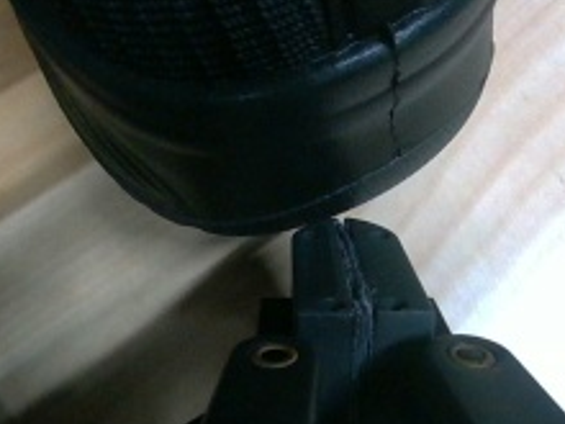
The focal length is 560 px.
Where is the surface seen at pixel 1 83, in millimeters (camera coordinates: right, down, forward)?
(-64, -29, 130)

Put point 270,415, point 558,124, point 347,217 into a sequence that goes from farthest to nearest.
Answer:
1. point 558,124
2. point 347,217
3. point 270,415

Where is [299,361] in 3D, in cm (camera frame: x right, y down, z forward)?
(0.2, 1.9, 7.1)

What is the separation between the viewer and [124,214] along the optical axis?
126 millimetres

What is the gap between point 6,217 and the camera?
4.91 inches

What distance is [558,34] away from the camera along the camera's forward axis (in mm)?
141

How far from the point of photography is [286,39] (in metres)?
0.069

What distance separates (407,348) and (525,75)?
90 mm

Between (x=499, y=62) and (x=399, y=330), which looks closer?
(x=399, y=330)

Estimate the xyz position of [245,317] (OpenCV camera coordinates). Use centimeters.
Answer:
(-0.8, 2.3, 11.9)

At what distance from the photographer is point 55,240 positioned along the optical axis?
0.407 feet

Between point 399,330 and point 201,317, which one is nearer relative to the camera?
point 399,330

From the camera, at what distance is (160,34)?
80mm

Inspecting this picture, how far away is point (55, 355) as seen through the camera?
11.7cm

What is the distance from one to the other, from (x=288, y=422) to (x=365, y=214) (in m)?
0.073

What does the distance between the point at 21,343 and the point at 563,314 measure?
0.117m

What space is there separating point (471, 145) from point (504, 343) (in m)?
0.046

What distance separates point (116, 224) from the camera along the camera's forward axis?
0.125 metres

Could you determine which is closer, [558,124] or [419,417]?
[419,417]

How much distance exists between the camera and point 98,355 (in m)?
0.117

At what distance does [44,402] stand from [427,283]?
3.35 inches

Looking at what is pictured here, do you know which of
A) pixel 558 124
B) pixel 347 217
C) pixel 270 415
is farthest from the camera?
pixel 558 124

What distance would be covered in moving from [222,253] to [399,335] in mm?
56
